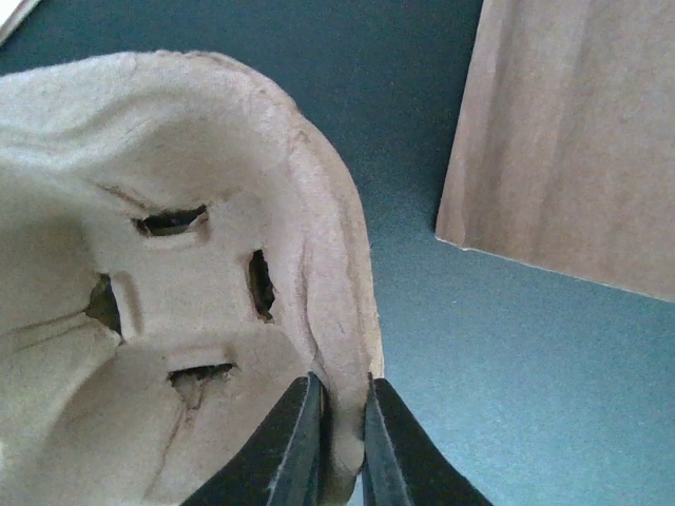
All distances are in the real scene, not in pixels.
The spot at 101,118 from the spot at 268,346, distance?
~7.6 centimeters
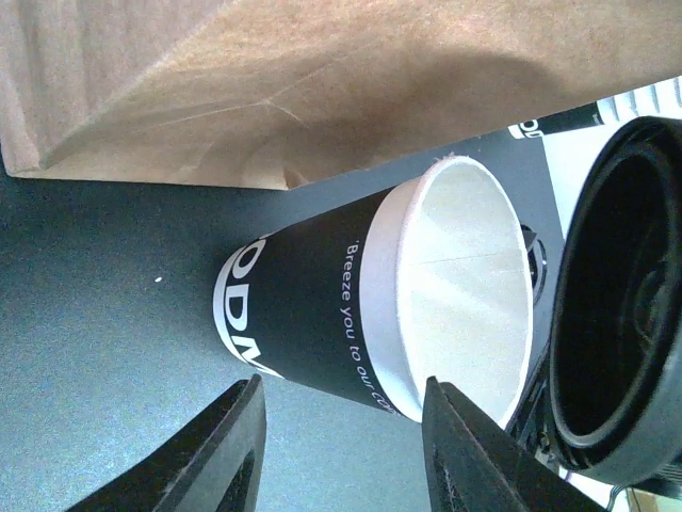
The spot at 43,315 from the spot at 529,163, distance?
~53.0 centimeters
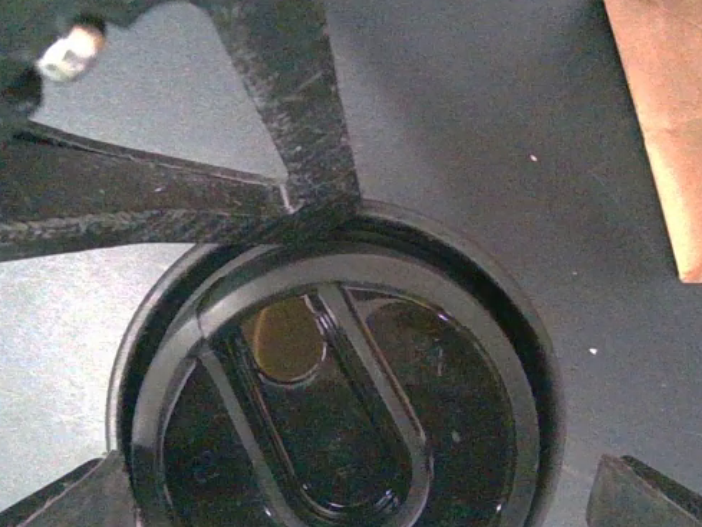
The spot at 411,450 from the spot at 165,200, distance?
~6.3 centimeters
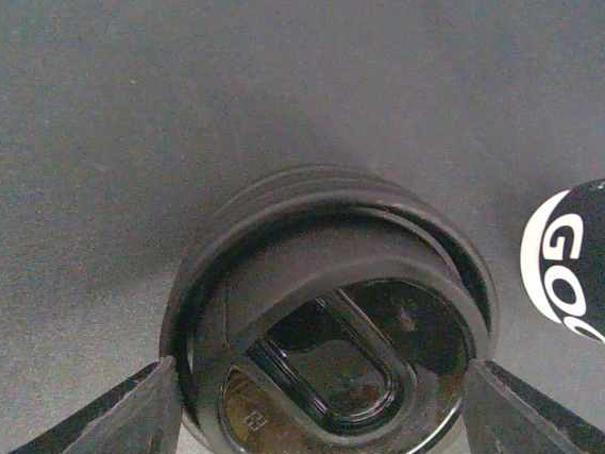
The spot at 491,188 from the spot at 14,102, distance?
~17.4 centimeters
